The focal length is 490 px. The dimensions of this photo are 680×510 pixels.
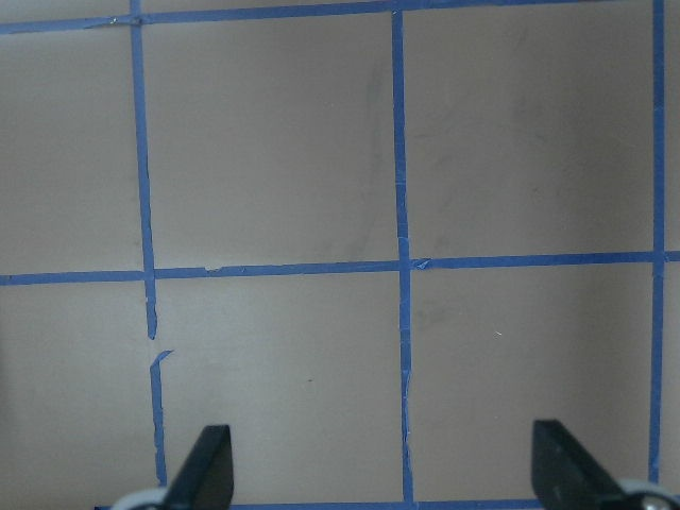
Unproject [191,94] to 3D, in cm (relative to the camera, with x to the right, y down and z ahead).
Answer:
(-14.0, -15.2, 46.1)

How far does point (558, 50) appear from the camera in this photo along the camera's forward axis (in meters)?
0.448

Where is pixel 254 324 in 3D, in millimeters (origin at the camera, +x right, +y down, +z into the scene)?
(-84, 65, 475)

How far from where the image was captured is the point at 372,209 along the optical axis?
0.464 metres

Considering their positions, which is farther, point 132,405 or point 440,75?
point 132,405

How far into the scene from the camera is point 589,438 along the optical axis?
1.554 feet

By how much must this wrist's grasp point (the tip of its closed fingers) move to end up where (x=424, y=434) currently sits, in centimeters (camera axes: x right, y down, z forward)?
(6.8, 11.4, 31.8)

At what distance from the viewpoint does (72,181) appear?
470 mm

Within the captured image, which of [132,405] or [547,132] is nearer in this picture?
[547,132]

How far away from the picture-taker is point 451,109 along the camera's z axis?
45.5 cm

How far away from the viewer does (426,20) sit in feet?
1.475

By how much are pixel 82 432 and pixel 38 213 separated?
22.0 centimetres

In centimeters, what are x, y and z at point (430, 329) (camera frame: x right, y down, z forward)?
(8.5, 7.0, 47.1)

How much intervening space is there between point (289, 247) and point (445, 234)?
0.148 metres

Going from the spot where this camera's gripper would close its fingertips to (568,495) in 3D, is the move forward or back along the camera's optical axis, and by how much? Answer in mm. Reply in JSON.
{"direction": "back", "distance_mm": 39}

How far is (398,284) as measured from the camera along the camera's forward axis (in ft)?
1.537

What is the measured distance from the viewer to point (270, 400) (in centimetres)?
48.0

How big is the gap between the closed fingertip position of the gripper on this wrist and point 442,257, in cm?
32.1

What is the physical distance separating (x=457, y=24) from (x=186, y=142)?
27.3cm

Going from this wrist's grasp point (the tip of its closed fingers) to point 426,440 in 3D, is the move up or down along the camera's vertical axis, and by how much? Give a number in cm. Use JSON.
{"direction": "down", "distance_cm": 12.0}

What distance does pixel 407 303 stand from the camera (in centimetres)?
47.0

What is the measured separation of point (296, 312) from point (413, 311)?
11.2 centimetres

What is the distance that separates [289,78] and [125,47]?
156mm

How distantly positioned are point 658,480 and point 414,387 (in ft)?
0.832
